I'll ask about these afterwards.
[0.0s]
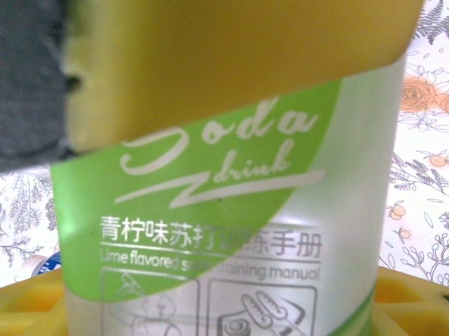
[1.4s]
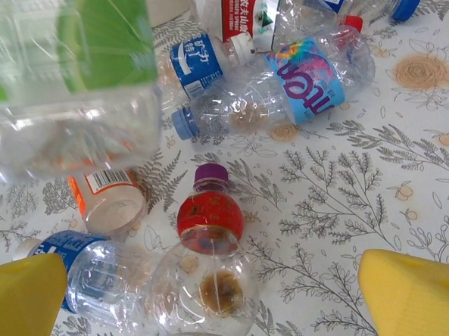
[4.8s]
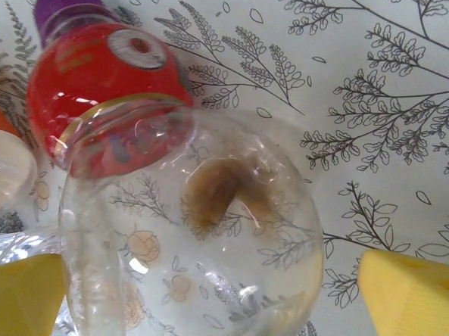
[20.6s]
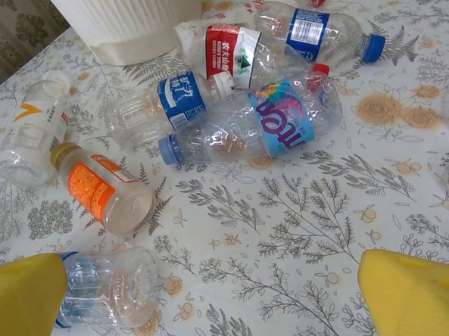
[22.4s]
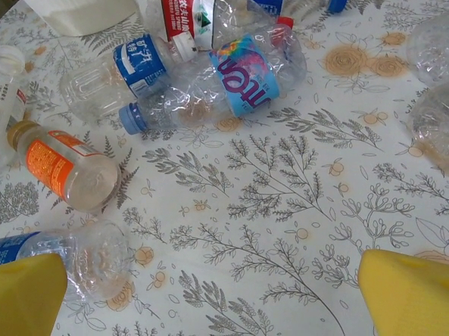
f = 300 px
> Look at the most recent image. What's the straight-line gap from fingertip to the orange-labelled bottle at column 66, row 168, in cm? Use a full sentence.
The orange-labelled bottle at column 66, row 168 sits 21.6 cm from the gripper's fingertips.
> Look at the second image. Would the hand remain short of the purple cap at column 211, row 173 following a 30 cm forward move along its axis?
no
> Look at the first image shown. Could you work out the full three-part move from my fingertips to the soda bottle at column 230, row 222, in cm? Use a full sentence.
Using the gripper's own axes, the move from the fingertips to the soda bottle at column 230, row 222 is 0.2 cm to the right, 3.9 cm up and 2.7 cm back.
